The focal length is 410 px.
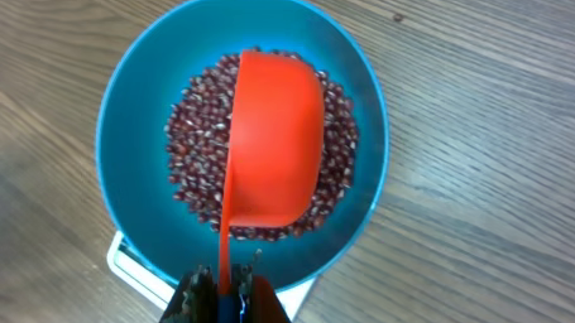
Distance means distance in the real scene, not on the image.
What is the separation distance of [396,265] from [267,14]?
18.9cm

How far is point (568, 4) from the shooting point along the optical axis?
0.282 m

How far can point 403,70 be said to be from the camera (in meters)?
0.301

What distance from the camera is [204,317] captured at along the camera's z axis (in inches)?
2.82

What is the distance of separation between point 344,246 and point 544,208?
0.156 m

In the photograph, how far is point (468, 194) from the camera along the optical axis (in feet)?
0.950

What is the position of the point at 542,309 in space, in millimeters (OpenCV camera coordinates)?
(158, 92, 278)

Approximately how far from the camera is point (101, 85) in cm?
35.2

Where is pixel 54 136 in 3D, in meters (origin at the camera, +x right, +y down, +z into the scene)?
(-0.218, -0.023, 0.360)

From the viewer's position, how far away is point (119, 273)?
0.324 metres

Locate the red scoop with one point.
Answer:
[274, 148]

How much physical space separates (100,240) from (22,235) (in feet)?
0.293

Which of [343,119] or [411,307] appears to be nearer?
[343,119]

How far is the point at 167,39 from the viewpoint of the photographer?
0.242m

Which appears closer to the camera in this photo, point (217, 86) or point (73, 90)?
point (217, 86)

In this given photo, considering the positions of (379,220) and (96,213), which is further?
(96,213)

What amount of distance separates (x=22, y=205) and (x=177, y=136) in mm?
207

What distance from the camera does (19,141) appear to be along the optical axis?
1.213ft
